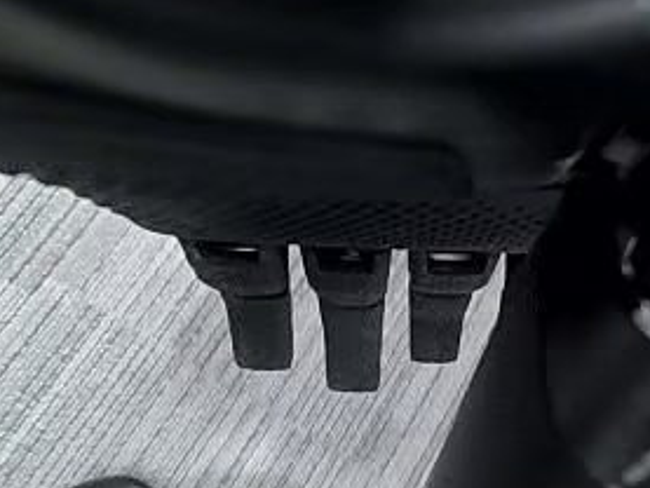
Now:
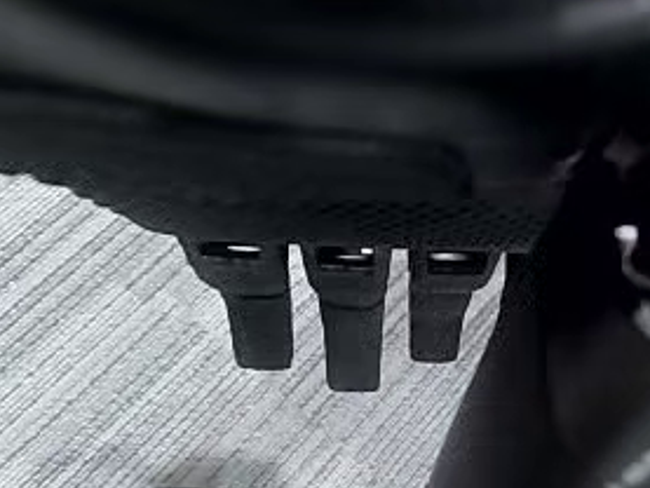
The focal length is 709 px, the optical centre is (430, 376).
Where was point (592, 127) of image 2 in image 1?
on the gripper
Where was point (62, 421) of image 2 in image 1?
out of view
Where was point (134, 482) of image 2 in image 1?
[58, 478]
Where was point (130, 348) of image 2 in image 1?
[28, 343]
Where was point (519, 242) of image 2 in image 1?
on the gripper
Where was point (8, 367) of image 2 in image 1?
out of view
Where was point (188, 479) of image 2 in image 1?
[114, 466]
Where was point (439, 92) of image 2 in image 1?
on the gripper
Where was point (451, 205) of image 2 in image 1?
on the gripper
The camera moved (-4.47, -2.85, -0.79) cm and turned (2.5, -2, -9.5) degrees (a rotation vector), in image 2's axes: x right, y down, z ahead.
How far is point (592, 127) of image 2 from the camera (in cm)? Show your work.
Same point in image 1: it moves with the camera, so can't triangulate
Depth ≈ 5.7 cm
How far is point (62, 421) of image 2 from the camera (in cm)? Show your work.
Same point in image 1: out of view, so can't triangulate
Depth ≈ 56.2 cm
